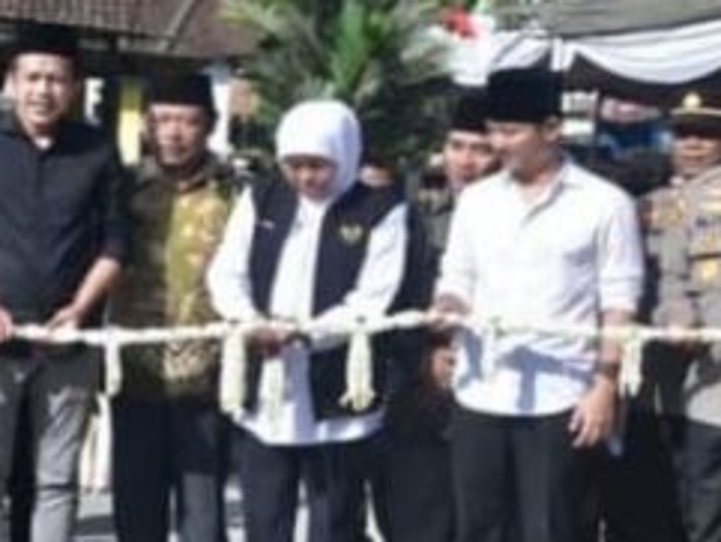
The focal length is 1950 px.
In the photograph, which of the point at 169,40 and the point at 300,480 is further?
the point at 169,40

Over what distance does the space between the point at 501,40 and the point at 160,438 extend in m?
16.7

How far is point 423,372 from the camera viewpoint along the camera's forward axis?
19.2 ft

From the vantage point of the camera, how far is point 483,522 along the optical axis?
5496mm

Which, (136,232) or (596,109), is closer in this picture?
(136,232)

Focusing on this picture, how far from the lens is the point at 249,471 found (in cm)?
575

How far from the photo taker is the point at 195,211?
235 inches

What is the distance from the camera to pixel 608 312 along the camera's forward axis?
17.7 ft

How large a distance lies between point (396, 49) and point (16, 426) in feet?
64.2

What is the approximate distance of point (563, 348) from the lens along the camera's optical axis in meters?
5.41

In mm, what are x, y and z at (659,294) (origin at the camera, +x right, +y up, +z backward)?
(834, -67, -5452)

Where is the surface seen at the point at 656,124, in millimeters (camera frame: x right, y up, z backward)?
(3920, 1940, -25908)

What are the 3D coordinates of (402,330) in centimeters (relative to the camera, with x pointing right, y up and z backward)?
(12, -18, -575)

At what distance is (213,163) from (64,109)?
694 millimetres

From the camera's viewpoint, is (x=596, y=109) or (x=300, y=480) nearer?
(x=300, y=480)

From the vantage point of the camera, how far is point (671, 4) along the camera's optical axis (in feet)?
73.4

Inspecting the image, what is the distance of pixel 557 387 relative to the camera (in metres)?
5.40

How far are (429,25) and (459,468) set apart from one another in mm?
20259

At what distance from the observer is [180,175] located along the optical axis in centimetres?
601

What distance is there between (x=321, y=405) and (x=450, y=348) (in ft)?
1.34

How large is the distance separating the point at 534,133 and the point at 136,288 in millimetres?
1346
